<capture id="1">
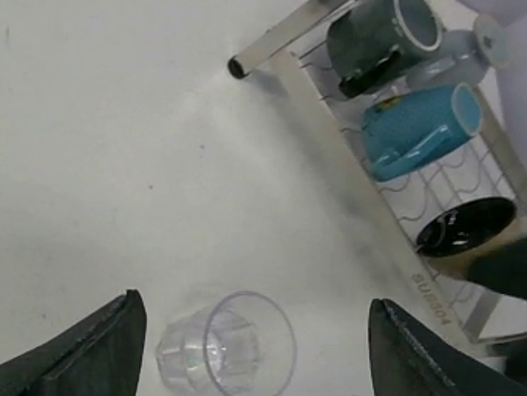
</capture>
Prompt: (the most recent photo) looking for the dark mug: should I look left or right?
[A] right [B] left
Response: [A]

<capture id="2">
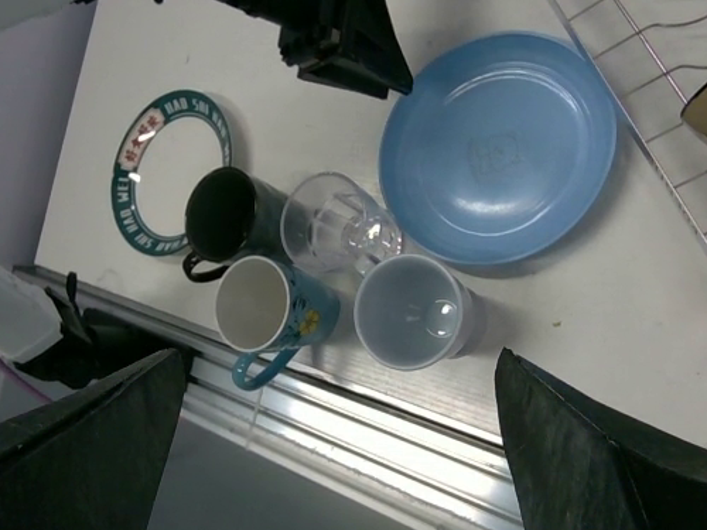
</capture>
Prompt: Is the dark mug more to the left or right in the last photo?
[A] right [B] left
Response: [B]

